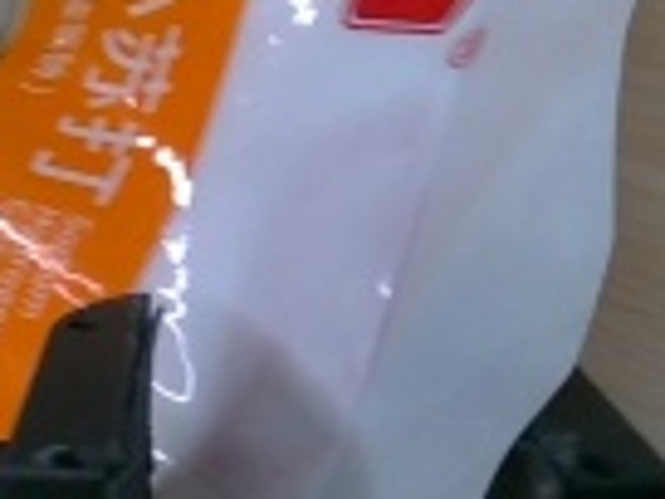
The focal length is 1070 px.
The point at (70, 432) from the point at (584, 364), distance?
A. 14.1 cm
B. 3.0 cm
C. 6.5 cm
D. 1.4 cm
C.
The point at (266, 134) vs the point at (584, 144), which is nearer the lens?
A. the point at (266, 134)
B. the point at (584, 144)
B.
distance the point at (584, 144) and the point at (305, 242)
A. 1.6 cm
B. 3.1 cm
B.
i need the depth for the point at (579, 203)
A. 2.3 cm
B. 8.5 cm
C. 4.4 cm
B.
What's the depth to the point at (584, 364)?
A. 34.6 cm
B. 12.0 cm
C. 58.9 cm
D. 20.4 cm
B.
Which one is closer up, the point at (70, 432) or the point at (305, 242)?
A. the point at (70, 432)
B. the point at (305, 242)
A.
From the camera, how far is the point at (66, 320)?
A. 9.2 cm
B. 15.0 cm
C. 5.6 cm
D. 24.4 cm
A.
